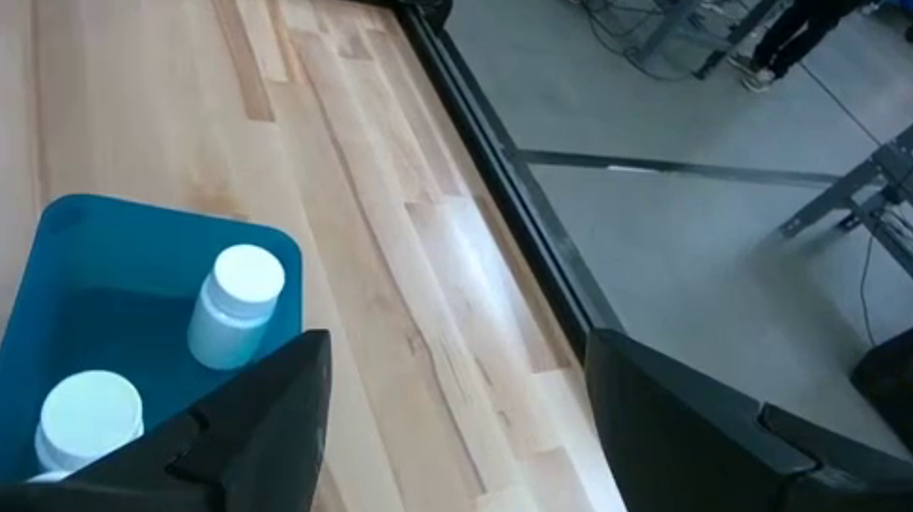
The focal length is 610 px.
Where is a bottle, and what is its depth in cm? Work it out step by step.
Pixel: (246, 279)
Edges: (199, 293), (267, 320)
Span in pixels = √((267 - 199)² + (320 - 293)²) = 73 px
Real span ≈ 3.7 cm
Depth = focal length × real span / span in pixels = 610 × 3.7 / 73 = 30.9 cm
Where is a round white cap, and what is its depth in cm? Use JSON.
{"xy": [92, 423], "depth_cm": 23.5}
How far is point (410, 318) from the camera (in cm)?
42.9
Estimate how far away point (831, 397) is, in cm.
212.1
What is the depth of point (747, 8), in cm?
356.4
